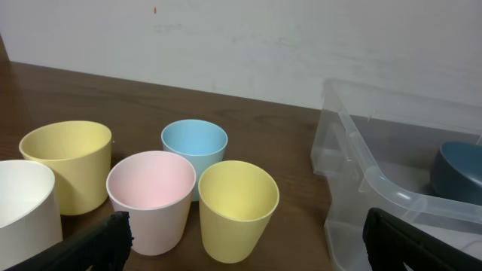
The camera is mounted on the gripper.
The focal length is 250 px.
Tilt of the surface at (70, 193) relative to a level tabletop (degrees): 86 deg
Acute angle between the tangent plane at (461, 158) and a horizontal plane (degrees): 23 deg
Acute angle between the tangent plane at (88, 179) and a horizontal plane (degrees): 87 deg
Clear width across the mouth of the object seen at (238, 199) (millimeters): 71 millimetres
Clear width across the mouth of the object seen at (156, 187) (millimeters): 70 millimetres
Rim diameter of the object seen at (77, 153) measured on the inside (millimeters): 72 millimetres
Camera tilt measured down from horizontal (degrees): 33 deg
